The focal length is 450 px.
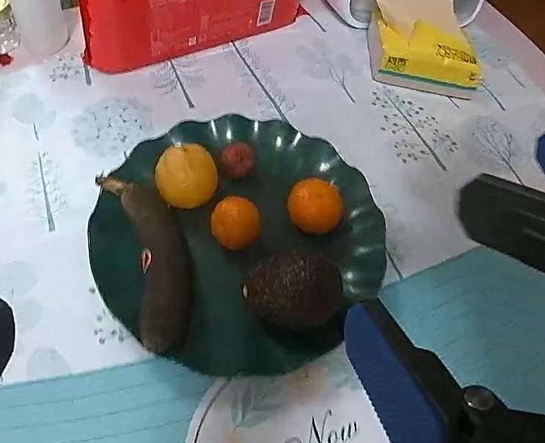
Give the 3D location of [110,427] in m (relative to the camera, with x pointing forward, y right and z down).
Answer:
(0.283, -0.108, 0.151)

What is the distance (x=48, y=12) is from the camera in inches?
17.50

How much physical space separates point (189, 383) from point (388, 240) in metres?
0.21

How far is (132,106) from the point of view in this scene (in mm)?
449

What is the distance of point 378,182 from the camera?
0.43 meters

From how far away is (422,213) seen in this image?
419mm

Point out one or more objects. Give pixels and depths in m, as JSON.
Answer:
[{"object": "white plate", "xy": [214, 438], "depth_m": 0.292}, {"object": "green plate", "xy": [360, 218], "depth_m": 0.384}, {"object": "blackened banana", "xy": [159, 270], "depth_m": 0.316}, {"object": "small red fruit", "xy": [237, 159], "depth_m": 0.390}, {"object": "large yellow fruit", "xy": [186, 173], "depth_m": 0.349}]

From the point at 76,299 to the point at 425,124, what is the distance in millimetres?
404

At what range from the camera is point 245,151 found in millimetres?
393

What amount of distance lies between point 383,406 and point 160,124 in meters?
0.40

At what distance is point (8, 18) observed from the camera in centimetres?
44.9

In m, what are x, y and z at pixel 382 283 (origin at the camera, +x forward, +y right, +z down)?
(0.376, 0.096, 0.053)

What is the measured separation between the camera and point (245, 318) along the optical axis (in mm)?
338

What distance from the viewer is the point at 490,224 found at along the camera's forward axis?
113 millimetres

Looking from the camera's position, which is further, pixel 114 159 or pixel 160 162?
pixel 114 159

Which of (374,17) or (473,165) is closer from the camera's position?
(473,165)

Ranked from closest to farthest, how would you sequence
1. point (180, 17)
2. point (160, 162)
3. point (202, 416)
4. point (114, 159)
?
point (202, 416)
point (160, 162)
point (114, 159)
point (180, 17)
